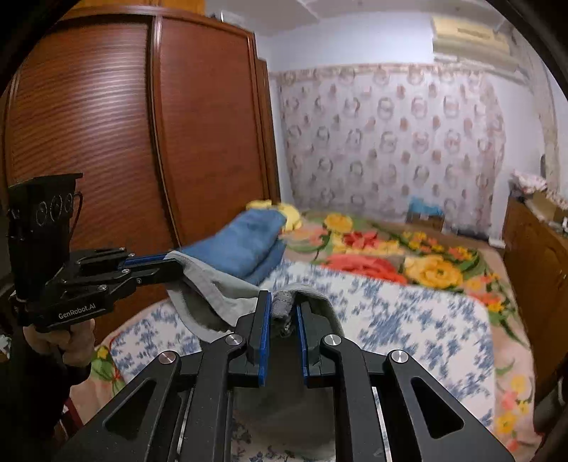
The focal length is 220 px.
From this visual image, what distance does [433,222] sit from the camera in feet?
4.931

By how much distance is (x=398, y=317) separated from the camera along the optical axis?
30.1cm

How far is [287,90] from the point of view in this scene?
1899 millimetres

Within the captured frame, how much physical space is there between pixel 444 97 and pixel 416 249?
4.682ft

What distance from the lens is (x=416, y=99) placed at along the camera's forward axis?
1347 mm

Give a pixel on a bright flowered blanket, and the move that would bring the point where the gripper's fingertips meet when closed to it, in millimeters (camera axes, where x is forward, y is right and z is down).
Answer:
(408, 255), offset (849, 607, 23)

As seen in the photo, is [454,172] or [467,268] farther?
[454,172]

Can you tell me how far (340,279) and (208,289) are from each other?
0.302m

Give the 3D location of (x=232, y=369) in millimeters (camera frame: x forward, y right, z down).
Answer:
(67, -18, 44)

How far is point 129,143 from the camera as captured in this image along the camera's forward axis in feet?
2.079

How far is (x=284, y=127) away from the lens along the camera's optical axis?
2118mm

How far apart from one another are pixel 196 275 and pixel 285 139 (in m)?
2.281

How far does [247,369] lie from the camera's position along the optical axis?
6.8cm

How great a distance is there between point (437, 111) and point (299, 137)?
4.557 feet

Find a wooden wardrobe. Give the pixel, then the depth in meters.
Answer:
(142, 134), 0.673 meters

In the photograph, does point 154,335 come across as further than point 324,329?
Yes

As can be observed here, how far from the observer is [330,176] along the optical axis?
2096 millimetres

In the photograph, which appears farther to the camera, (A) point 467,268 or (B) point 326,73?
(B) point 326,73

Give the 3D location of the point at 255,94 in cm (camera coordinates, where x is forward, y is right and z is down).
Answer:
(113.5, -17.4, -90.5)

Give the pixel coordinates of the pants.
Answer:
(220, 295)
